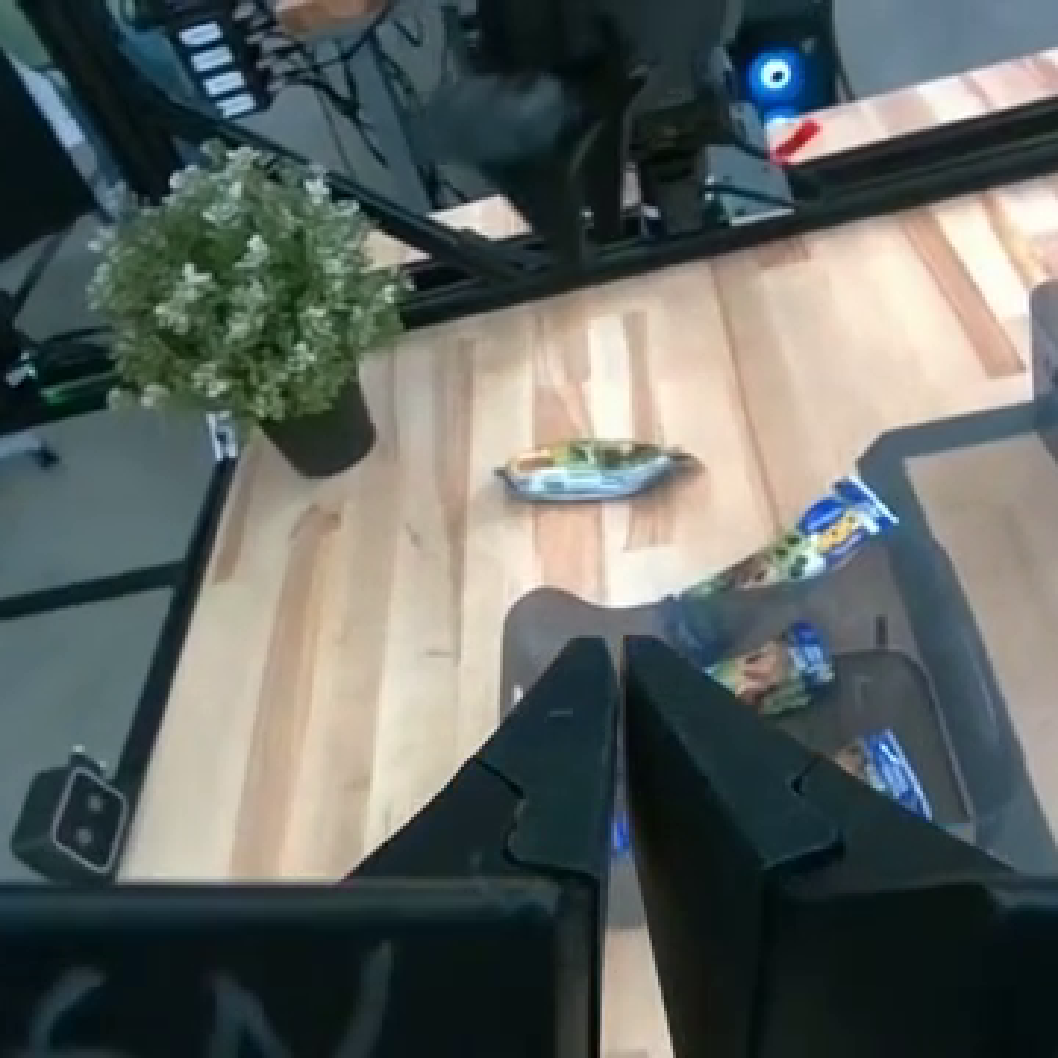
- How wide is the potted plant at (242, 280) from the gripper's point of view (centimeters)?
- 17.7cm
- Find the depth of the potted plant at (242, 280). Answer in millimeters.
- 539mm
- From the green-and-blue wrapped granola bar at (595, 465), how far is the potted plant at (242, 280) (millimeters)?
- 231mm
